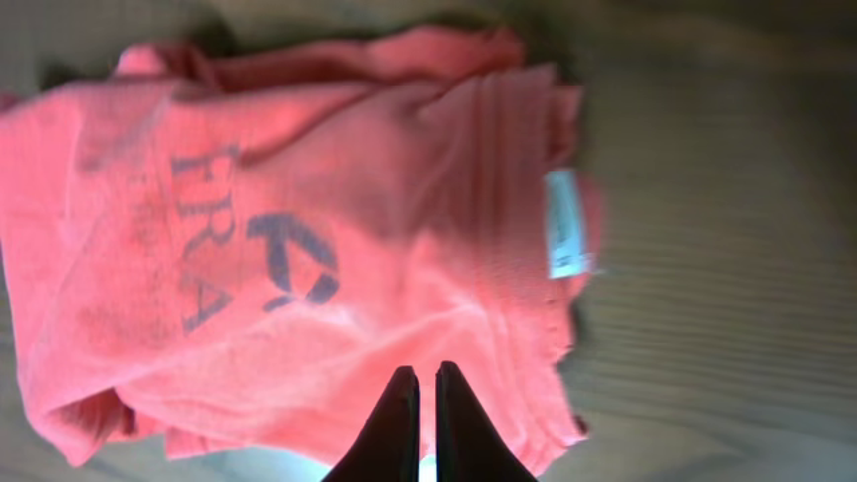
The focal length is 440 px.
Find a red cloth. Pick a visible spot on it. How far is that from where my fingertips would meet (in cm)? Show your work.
Where the fingertips would meet: at (423, 398), depth ≈ 9.5 cm
Red cloth: at (272, 206), depth ≈ 13.2 cm
Forward = object depth - fingertip depth = 13.2 - 9.5 = 3.7 cm
Right of the fingertips ≈ -4.6 cm
Down from the fingertips ≈ -4.5 cm
Straight-line distance = sqrt(forward^2 + right^2 + down^2) = sqrt(3.7^2 + (-4.6)^2 + (-4.5)^2) = 7.4 cm
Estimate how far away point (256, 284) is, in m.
0.136
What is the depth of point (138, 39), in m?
0.191
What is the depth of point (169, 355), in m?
0.147
